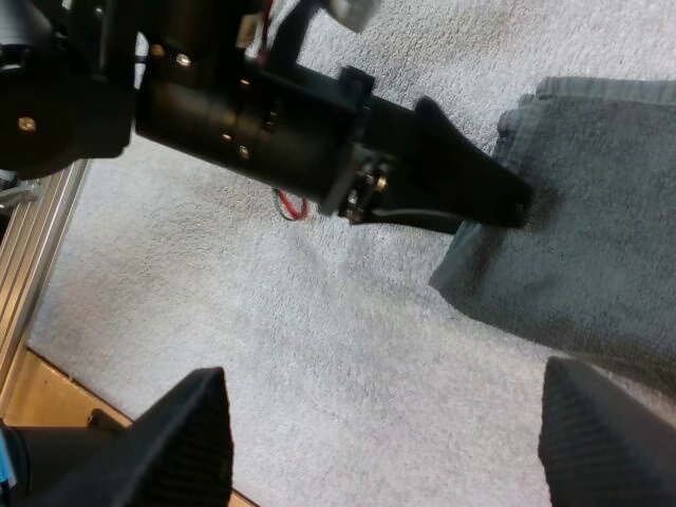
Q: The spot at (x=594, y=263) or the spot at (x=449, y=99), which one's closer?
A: the spot at (x=594, y=263)
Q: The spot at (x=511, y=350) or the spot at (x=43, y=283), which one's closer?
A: the spot at (x=511, y=350)
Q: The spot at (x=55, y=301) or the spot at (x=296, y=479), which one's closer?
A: the spot at (x=296, y=479)
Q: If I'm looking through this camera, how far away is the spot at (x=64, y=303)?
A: 59.7 cm
